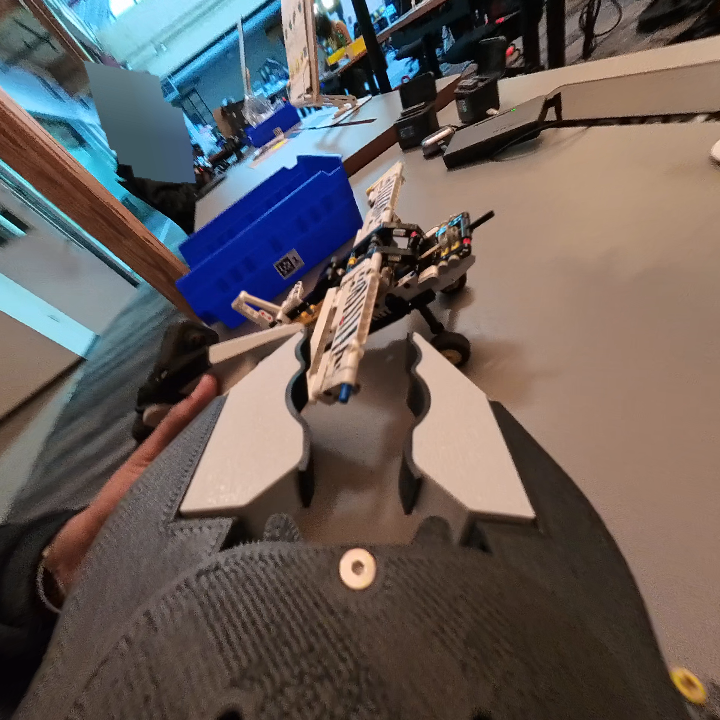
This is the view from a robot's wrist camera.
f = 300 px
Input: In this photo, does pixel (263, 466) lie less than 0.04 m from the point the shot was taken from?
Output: no
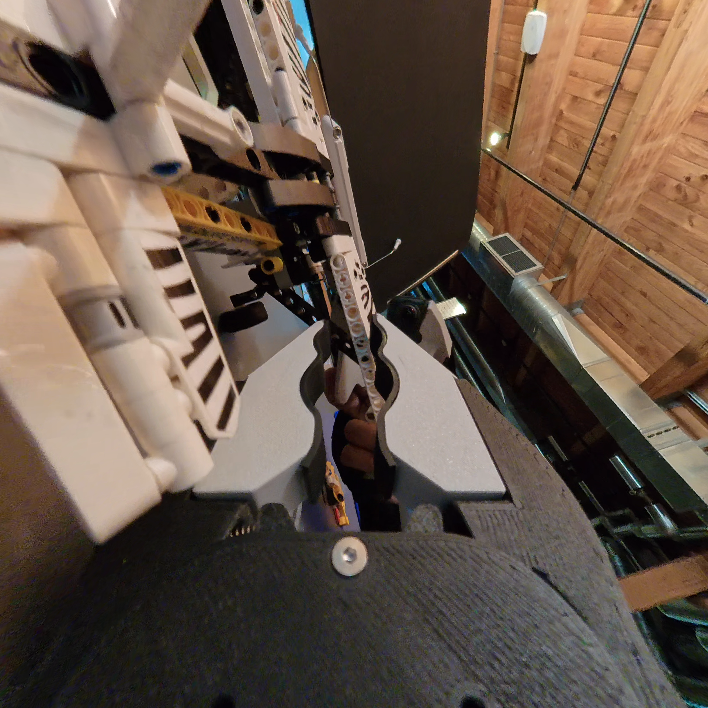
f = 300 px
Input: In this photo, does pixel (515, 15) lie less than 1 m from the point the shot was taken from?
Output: no
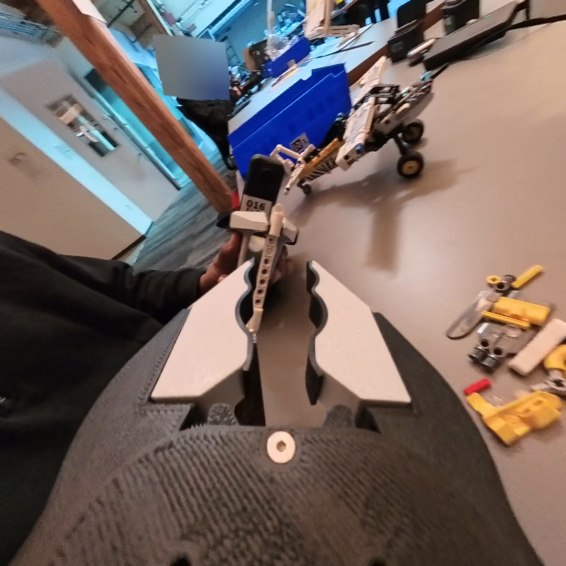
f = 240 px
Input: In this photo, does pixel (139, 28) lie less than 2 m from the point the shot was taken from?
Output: no
